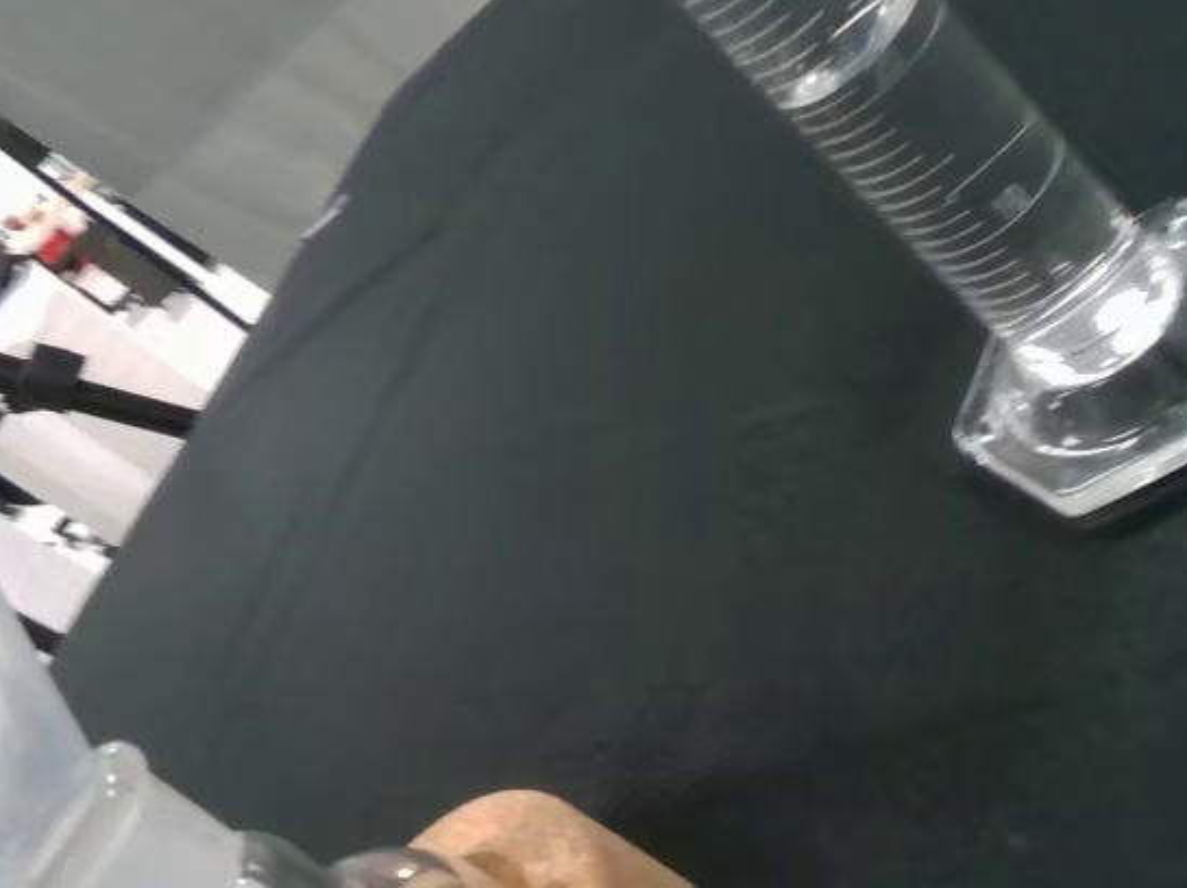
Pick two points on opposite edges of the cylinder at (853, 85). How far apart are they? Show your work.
Actual size ≈ 2.6 cm
Edges: (799, 134), (944, 5)
Size in pixels = sqrt((944 - 799)^2 + (134 - 5)^2) = 194 px
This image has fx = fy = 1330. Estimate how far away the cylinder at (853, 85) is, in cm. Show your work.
Depth = focal length * actual size / size in pixels = 1330 * 2.6 / 194 = 17.8 cm
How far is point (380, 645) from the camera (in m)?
0.368
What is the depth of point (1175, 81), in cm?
25.9
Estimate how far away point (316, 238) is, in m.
0.820
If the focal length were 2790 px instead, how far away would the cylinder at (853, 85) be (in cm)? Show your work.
Depth = focal length * actual size / size in pixels = 2790 * 2.6 / 194 = 37.4 cm
